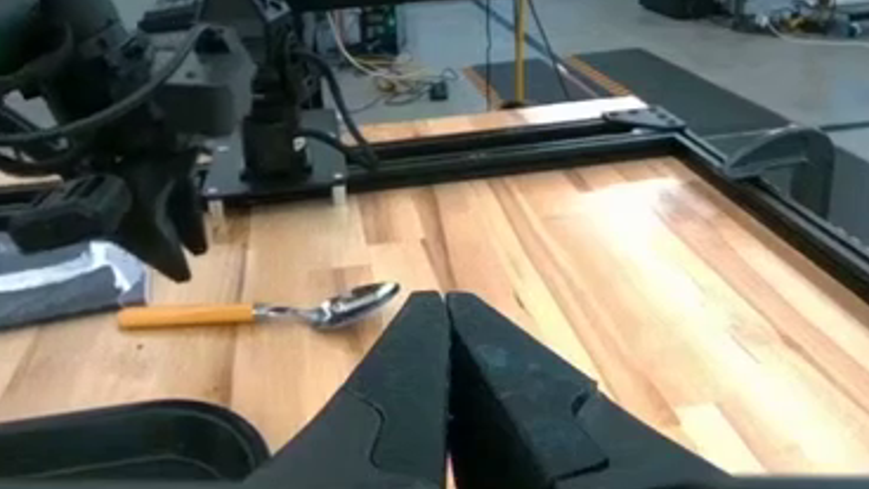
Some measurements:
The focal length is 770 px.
Should you shift left or right to be lined up with the spoon located at (343, 310)?
[A] right
[B] left

[B] left

510 mm forward along the gripper axis — would that still leave it short of the spoon located at (343, 310)?
[A] Yes
[B] No

[B] No

